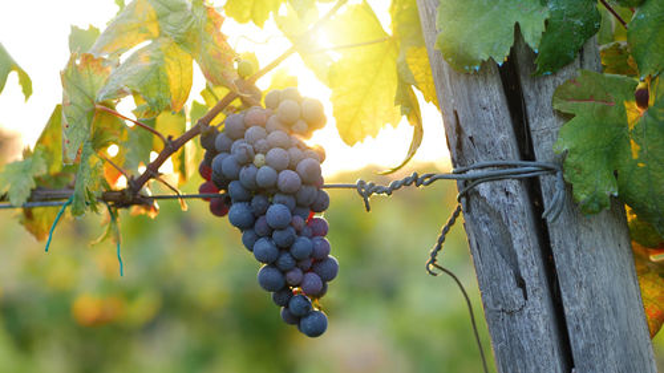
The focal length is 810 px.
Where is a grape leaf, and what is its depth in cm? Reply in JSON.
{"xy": [594, 134], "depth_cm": 52.3}
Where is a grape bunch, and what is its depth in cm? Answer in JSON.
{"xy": [276, 199], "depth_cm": 55.5}
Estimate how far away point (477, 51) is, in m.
0.518
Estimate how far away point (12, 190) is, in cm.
70.0
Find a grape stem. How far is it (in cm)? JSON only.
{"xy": [134, 122], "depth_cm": 61.2}
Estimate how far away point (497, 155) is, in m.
0.537
